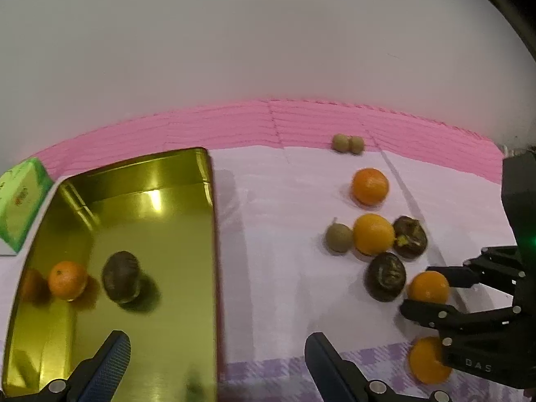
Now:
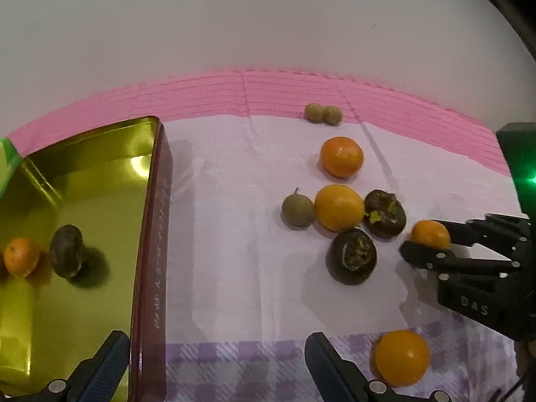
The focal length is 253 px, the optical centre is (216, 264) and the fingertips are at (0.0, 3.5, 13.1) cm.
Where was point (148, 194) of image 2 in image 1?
[213, 222]
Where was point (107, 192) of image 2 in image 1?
[149, 220]
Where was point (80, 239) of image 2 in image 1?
[138, 266]
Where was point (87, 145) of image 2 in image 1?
[132, 172]
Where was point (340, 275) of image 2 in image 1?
[378, 293]
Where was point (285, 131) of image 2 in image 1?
[317, 161]
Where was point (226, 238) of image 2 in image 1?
[277, 264]
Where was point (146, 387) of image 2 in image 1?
out of view
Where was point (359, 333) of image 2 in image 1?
[395, 343]
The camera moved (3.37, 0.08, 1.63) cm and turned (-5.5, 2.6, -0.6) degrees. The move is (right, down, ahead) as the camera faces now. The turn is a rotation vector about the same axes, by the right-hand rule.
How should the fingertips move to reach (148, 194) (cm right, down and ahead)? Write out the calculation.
Same point in image 1: (213, 222)
Lens distortion: small
Corrected for the turn = (213, 222) rotated by (5.5, -2.6, 0.6) degrees = (202, 196)
Shift in x = 202 − 148 = 54 px
Pixels from centre = 202 − 216 = -14 px
Depth = (focal length × move right − pixels from centre × move ahead) ÷ shift = (253 × 3.37 − (-14) × 1.63) ÷ 54 = (852.61 − (-22.82)) ÷ 54 = 875.43 ÷ 54 = 16.2 cm
Right of the camera ≈ -4.6 cm
Down from the camera ≈ -4.8 cm
From the fingertips = (right, down, depth) − fingertips = (-4.6, -4.8, 16.2) − (0.0, 3.5, 13.1) = (-4.6, -8.3, 3.1) cm
Is that point where the fingertips would close? no
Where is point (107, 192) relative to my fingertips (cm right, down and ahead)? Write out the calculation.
Same point in image 1: (149, 220)
Lens distortion: too large to triangulate
Depth by eye ≈ 22.7 cm
Right of the camera ≈ -10.9 cm
Down from the camera ≈ -7.2 cm
From the fingertips = (right, down, depth) − fingertips = (-10.9, -7.2, 22.7) − (0.0, 3.5, 13.1) = (-10.9, -10.7, 9.6) cm
Is that point where the fingertips would close? no
